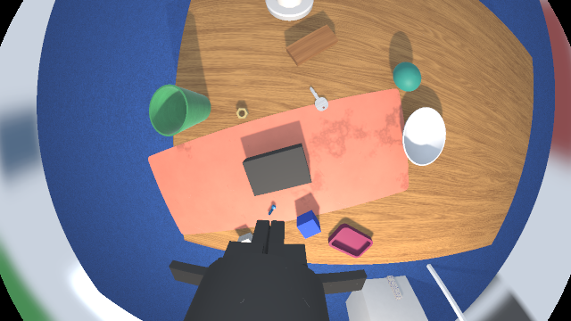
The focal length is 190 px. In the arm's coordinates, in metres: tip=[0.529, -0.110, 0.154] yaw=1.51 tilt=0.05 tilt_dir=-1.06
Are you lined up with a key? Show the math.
Key: pixel (319, 101)
Spot straight below the gripper: (286, 153)
Offset right in the image ≈ 0.058 m
Offset up in the image ≈ 0.093 m
Image right, in the arm's axes = (cos(yaw), sin(yaw)) = (cos(1.51), sin(1.51)) = (0.061, 0.998)
Image up, in the arm's axes = (-sin(yaw), cos(yaw)) = (-0.998, 0.061)
Move = offset right × image right + offset up × image up = 0.058 × (0.061, 0.998) + 0.093 × (-0.998, 0.061) = (-0.089, 0.064) m
Target = tip + move = (0.529, -0.110) + (-0.089, 0.064) = (0.440, -0.046) m
Distance to move = √((-0.089)² + 0.064²) = 0.110 m
Lined up (within 0.02 m)? 0.110 ≥ 0.02, so no
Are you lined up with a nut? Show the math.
Nut: pixel (238, 113)
Spot straight below the gripper: (286, 153)
Offset right in the image ≈ -0.089 m
Offset up in the image ≈ 0.069 m
Image right, in the arm's axes = (cos(yaw), sin(yaw)) = (cos(1.51), sin(1.51)) = (0.061, 0.998)
Image up, in the arm's axes = (-sin(yaw), cos(yaw)) = (-0.998, 0.061)
Move = offset right × image right + offset up × image up = -0.089 × (0.061, 0.998) + 0.069 × (-0.998, 0.061) = (-0.074, -0.085) m
Target = tip + move = (0.529, -0.110) + (-0.074, -0.085) = (0.455, -0.195) m
Distance to move = √((-0.074)² + (-0.085)²) = 0.113 m
Lined up (within 0.02 m)? 0.113 ≥ 0.02, so no
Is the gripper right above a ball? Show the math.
Ball: pixel (407, 76)
Spot straight below the gripper: (286, 153)
Offset right in the image ≈ 0.208 m
Offset up in the image ≈ 0.151 m
Image right, in the arm's axes = (cos(yaw), sin(yaw)) = (cos(1.51), sin(1.51)) = (0.061, 0.998)
Image up, in the arm's axes = (-sin(yaw), cos(yaw)) = (-0.998, 0.061)
Move = offset right × image right + offset up × image up = 0.208 × (0.061, 0.998) + 0.151 × (-0.998, 0.061) = (-0.138, 0.217) m
Target = tip + move = (0.529, -0.110) + (-0.138, 0.217) = (0.391, 0.107) m
Distance to move = √((-0.138)² + 0.217²) = 0.257 m
Lined up (within 0.02 m)? 0.257 ≥ 0.02, so no
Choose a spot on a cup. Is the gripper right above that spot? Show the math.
Cup: pixel (174, 110)
Spot straight below the gripper: (286, 153)
Offset right in the image ≈ -0.207 m
Offset up in the image ≈ 0.083 m
Image right, in the arm's axes = (cos(yaw), sin(yaw)) = (cos(1.51), sin(1.51)) = (0.061, 0.998)
Image up, in the arm's axes = (-sin(yaw), cos(yaw)) = (-0.998, 0.061)
Move = offset right × image right + offset up × image up = -0.207 × (0.061, 0.998) + 0.083 × (-0.998, 0.061) = (-0.095, -0.202) m
Target = tip + move = (0.529, -0.110) + (-0.095, -0.202) = (0.434, -0.312) m
Distance to move = √((-0.095)² + (-0.202)²) = 0.223 m
Lined up (within 0.02 m)? 0.223 ≥ 0.02, so no
